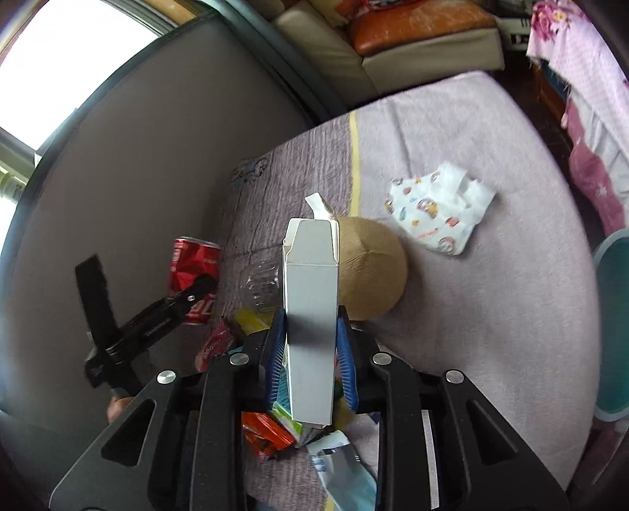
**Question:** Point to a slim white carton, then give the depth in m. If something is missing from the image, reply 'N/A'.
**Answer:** 310,314, 0.113 m

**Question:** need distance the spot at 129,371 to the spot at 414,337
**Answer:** approximately 0.260 m

